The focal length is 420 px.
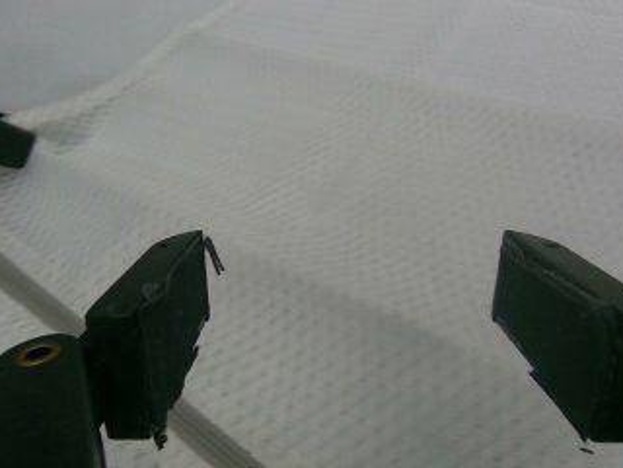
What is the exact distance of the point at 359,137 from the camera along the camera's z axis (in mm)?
259

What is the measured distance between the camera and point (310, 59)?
1.018 feet

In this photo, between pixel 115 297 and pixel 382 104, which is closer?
pixel 115 297

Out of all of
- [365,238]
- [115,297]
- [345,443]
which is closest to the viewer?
[115,297]

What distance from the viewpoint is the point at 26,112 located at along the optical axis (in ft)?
0.990

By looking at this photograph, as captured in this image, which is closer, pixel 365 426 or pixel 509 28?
pixel 365 426

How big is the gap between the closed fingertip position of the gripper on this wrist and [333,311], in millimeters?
82

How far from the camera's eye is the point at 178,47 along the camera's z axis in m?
0.337

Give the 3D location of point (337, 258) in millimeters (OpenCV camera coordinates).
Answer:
(13, 12, 207)

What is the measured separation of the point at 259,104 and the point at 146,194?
9.8 centimetres

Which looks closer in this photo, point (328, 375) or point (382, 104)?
point (328, 375)

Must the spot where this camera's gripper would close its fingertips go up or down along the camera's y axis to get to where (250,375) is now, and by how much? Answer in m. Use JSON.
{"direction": "down", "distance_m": 0.050}

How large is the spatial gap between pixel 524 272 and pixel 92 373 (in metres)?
0.082

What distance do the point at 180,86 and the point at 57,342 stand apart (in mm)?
274

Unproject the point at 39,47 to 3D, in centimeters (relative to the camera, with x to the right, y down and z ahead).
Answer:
(-22.9, -15.7, 35.5)

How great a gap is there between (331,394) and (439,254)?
8.5 centimetres

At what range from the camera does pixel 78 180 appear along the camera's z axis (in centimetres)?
25.5

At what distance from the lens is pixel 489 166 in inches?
9.29

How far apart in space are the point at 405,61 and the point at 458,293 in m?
0.184

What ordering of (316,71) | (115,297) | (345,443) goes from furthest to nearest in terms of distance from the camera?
(316,71) → (345,443) → (115,297)

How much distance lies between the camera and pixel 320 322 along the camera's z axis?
0.187 m

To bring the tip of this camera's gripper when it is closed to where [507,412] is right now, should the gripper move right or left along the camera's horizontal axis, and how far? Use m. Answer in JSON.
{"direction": "right", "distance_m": 0.065}

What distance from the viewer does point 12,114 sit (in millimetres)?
303

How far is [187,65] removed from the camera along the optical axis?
0.321 meters

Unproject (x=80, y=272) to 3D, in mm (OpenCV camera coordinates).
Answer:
(-118, 19, 215)

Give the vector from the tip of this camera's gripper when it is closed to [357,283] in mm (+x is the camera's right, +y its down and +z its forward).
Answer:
(12, 15, 87)

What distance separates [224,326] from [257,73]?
19.8cm
